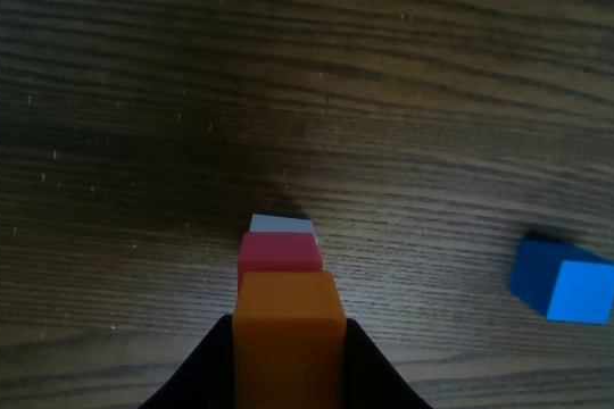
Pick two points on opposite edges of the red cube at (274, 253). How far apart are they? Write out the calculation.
Actual size ≈ 2.5 cm
Opposite edges: (237, 262), (316, 244)
Size in pixels = √((316 - 237)² + (262 - 244)²) = 81 px
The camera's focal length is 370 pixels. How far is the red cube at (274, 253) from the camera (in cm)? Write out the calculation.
Depth = focal length × actual size / size in pixels = 370 × 2.5 / 81 = 11.4 cm
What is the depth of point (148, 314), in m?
0.169
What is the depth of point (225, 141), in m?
0.154
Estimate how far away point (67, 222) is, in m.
0.159
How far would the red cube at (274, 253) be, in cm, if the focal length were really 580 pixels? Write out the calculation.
Depth = focal length × actual size / size in pixels = 580 × 2.5 / 81 = 17.9 cm
